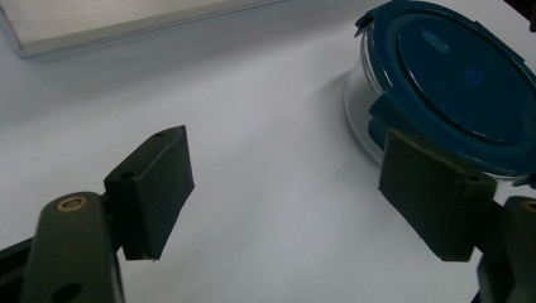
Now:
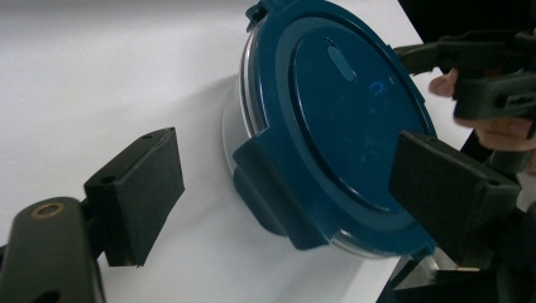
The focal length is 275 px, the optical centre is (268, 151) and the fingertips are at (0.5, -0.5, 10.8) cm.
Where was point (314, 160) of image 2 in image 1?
[429, 106]
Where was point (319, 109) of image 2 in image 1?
[425, 75]
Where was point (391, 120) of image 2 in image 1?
[491, 78]
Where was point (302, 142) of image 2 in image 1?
[417, 94]
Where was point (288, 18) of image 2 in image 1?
[388, 19]
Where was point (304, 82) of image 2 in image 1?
[409, 59]
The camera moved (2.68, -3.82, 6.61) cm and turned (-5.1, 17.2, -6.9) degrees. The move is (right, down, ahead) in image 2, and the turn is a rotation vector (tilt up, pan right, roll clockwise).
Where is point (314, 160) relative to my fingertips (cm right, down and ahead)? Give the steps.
In image 1: (429, 106)
Lens distortion: small
With the camera's turn undone = (429, 106) rotated by (5.1, -17.2, 6.9) degrees = (339, 100)
Parallax in y = 100 - 160 = -60 px
Pixels from centre = 100 - 151 = -51 px
Depth = (focal length · move down - pixels from centre · move ahead) / parallax = (275 · (-3.82) - (-51) · 6.61) / (-60) = (-1050.5 - (-337.11)) / (-60) = -713.39 / (-60) = 11.9 cm
Right of the camera = (x - centre x) · depth / focal length = (314 - 268) · 11.9 / 275 = 2.0 cm
Down from the camera = (y - centre y) · depth / focal length = (160 - 151) · 11.9 / 275 = 0.4 cm
Offset = (right, down, depth) - fingertips = (2.0, 0.4, 11.9) - (0.5, -0.5, 10.8) = (1.5, 0.9, 1.1) cm
Between the fingers? maybe
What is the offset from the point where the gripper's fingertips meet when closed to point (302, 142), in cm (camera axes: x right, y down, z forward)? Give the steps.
In image 1: (417, 94)
Lens distortion: small
With the camera's turn undone = (417, 94) rotated by (5.1, -17.2, 6.9) degrees = (331, 88)
Parallax in y = 88 - 142 = -54 px
Pixels from centre = 88 - 151 = -63 px
Depth = (focal length · move down - pixels from centre · move ahead) / parallax = (275 · (-3.82) - (-63) · 6.61) / (-54) = (-1050.5 - (-416.43)) / (-54) = -634.07 / (-54) = 11.7 cm
Right of the camera = (x - centre x) · depth / focal length = (302 - 268) · 11.7 / 275 = 1.4 cm
Down from the camera = (y - centre y) · depth / focal length = (142 - 151) · 11.7 / 275 = -0.4 cm
Offset = (right, down, depth) - fingertips = (1.4, -0.4, 11.7) - (0.5, -0.5, 10.8) = (0.9, 0.1, 0.9) cm
Between the fingers? maybe
